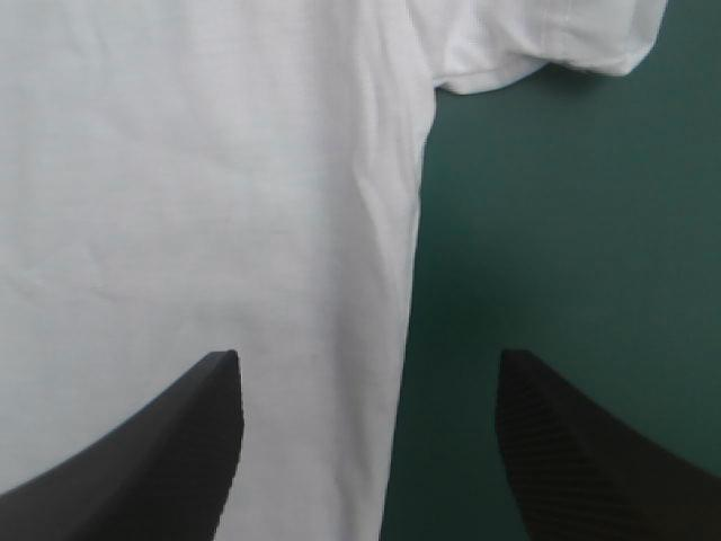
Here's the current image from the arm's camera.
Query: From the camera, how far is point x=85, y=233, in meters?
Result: 0.182 m
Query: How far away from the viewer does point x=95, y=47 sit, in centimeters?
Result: 17.6 cm
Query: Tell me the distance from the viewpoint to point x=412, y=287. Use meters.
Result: 0.179 m
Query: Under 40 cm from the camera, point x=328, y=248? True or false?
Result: True
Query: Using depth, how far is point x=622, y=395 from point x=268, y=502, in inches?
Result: 4.7 in
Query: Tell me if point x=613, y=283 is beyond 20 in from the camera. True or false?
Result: False
